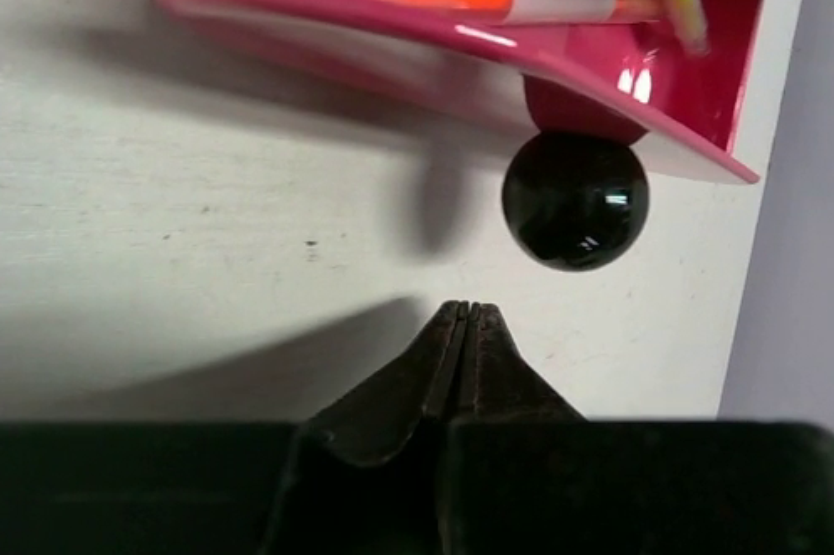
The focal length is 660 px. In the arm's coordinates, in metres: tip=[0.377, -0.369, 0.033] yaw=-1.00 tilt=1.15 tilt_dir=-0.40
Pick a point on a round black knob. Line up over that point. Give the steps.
Round black knob: at (574, 193)
Going straight down, the gripper lands at: (414, 303)
Error right in the image ~ -0.002 m
Error up in the image ~ 0.032 m
Image right, in the arm's axes = (cos(yaw), sin(yaw)) = (cos(-1.00), sin(-1.00)) = (0.540, -0.841)
Image up, in the arm's axes = (-sin(yaw), cos(yaw)) = (0.841, 0.540)
Move = error right * image right + error up * image up = -0.002 * (0.540, -0.841) + 0.032 * (0.841, 0.540) = (0.026, 0.019) m
Goal = tip + move = (0.377, -0.369) + (0.026, 0.019) = (0.403, -0.350) m
Distance to move = sqrt(0.026**2 + 0.019**2) = 0.032 m
Lined up already (within 0.02 m)? 0.032 >= 0.02, so no
